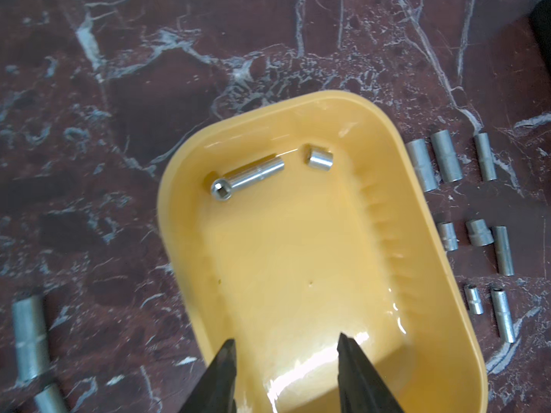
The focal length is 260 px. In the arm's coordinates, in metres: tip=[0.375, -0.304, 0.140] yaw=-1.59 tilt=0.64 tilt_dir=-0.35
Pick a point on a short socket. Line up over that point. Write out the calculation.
Short socket: at (319, 159)
Where the gripper would land: (254, 289)
Error right in the picture ≈ 0.051 m
Error up in the picture ≈ 0.100 m
Picture right, in the arm's axes = (cos(yaw), sin(yaw)) = (cos(-1.59), sin(-1.59)) = (-0.019, -1.000)
Picture up, in the arm's axes = (-sin(yaw), cos(yaw)) = (1.000, -0.019)
Move = error right × picture right + error up × picture up = 0.051 × (-0.019, -1.000) + 0.100 × (1.000, -0.019) = (0.099, -0.053) m
New position = tip + move = (0.375, -0.304) + (0.099, -0.053) = (0.474, -0.357) m
Distance to move = √(0.099² + (-0.053)²) = 0.112 m
Lined up before moving (within 0.02 m)? 0.112 ≥ 0.02, so no
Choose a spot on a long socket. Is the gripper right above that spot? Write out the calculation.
Long socket: at (248, 178)
Where the gripper would land: (254, 289)
Error right in the picture ≈ -0.008 m
Error up in the picture ≈ 0.084 m
Picture right, in the arm's axes = (cos(yaw), sin(yaw)) = (cos(-1.59), sin(-1.59)) = (-0.019, -1.000)
Picture up, in the arm's axes = (-sin(yaw), cos(yaw)) = (1.000, -0.019)
Move = error right × picture right + error up × picture up = -0.008 × (-0.019, -1.000) + 0.084 × (1.000, -0.019) = (0.084, 0.006) m
New position = tip + move = (0.375, -0.304) + (0.084, 0.006) = (0.459, -0.298) m
Distance to move = √(0.084² + 0.006²) = 0.084 m
Lined up (within 0.02 m)? 0.084 ≥ 0.02, so no
